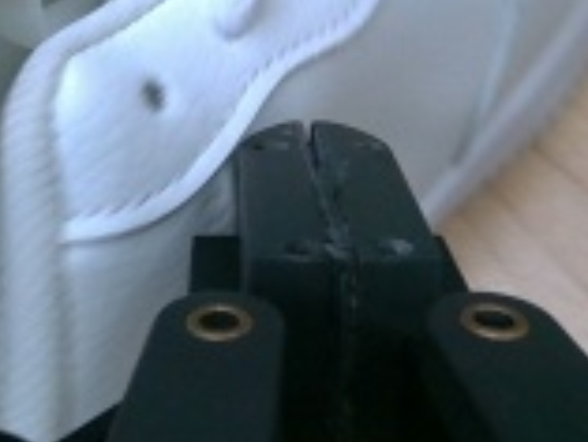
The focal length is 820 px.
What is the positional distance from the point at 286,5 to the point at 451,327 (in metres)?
0.064

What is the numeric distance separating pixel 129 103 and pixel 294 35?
3.0 cm

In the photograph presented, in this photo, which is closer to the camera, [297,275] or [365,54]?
[297,275]

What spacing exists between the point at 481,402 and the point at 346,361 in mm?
20

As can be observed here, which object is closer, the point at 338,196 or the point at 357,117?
the point at 338,196

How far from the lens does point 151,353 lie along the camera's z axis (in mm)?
69

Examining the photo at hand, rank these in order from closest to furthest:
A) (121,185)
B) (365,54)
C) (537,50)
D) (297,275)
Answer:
(297,275) → (121,185) → (365,54) → (537,50)

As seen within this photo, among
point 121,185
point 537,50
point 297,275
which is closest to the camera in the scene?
point 297,275

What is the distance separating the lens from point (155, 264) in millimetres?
108

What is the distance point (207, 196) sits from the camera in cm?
11.3

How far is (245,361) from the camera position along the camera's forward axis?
6.8 cm

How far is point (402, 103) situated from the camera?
143 mm

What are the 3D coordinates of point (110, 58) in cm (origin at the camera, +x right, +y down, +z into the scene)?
(-2.4, -2.1, 10.2)

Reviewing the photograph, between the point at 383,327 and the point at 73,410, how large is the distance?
0.158 ft

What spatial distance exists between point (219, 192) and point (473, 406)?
0.190ft

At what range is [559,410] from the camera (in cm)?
6.4

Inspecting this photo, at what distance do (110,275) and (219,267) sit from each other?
0.019 metres

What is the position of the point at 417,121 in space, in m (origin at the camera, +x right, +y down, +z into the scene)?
(0.022, -0.018, 0.149)

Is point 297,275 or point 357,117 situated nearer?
point 297,275

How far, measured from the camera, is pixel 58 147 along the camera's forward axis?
0.315 feet

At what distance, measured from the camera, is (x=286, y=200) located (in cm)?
9.2

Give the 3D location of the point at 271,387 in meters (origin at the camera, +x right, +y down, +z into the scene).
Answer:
(-0.002, 0.013, 0.066)

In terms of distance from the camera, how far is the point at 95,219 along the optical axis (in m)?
0.100
